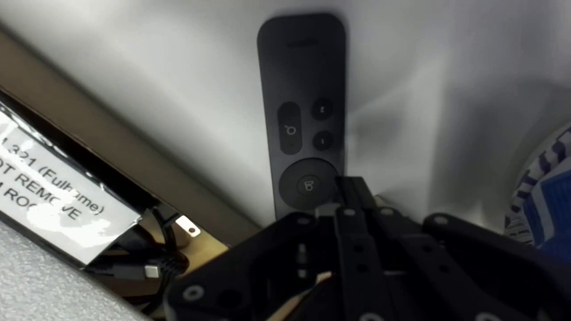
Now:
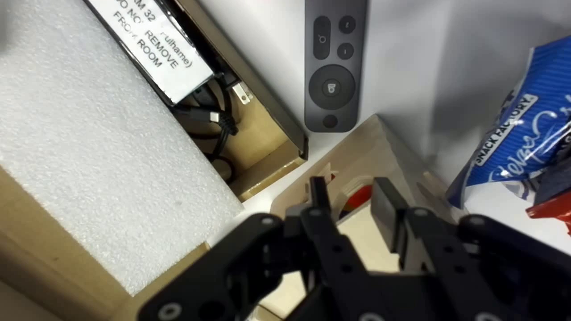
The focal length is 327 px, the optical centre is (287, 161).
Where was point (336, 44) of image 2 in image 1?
[309, 134]
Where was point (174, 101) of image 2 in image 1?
[85, 262]
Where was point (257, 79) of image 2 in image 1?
[208, 193]
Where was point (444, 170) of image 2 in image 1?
hidden
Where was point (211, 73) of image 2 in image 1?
[137, 216]
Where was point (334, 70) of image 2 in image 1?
[311, 164]
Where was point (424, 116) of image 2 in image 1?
[422, 191]
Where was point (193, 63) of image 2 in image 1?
[106, 208]
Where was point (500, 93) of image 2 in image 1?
[503, 159]
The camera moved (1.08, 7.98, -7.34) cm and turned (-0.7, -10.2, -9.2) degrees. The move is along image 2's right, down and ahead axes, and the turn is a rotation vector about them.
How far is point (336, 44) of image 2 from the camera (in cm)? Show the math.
Match in image 1: (309, 134)
Lens distortion: small
Corrected for the turn = (309, 134) rotated by (0.7, 10.2, 9.2) degrees = (373, 138)
Parallax in y = 138 - 44 = 94 px
Pixels from centre = 138 - 161 = -23 px
Depth = (focal length * move down - pixels from centre * move ahead) / parallax = (327 * 7.98 - (-23) * (-7.34)) / 94 = (2609.46 - 168.82) / 94 = 2440.64 / 94 = 26.0 cm
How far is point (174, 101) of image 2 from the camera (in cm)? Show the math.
Match in image 1: (85, 262)
Lens distortion: small
Corrected for the turn = (85, 262) rotated by (0.7, 10.2, 9.2) degrees = (147, 223)
Parallax in y = 223 - 101 = 122 px
Pixels from centre = 223 - 161 = 62 px
Depth = (focal length * move down - pixels from centre * move ahead) / parallax = (327 * 7.98 - 62 * (-7.34)) / 122 = (2609.46 - (-455.08)) / 122 = 3064.54 / 122 = 25.1 cm
